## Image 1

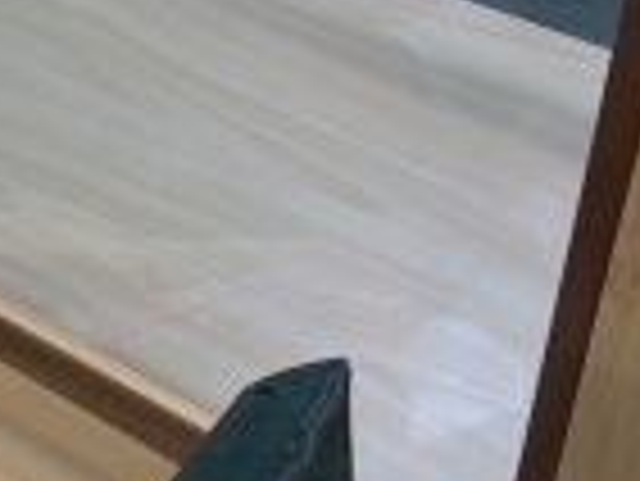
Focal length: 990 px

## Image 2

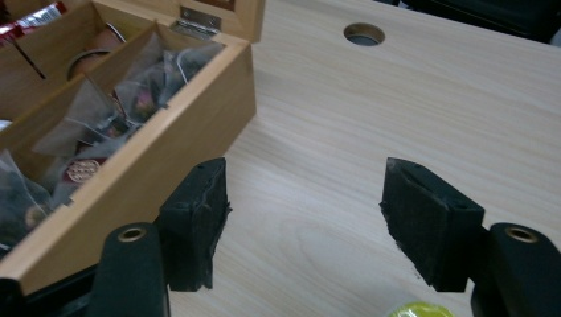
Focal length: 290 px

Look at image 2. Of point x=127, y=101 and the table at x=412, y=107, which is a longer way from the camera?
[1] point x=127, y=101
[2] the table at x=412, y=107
2
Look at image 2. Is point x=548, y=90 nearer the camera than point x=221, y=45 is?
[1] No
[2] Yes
1
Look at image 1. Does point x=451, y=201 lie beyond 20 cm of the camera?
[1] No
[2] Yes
2
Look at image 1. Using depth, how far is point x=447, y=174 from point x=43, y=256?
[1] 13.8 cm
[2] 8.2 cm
1
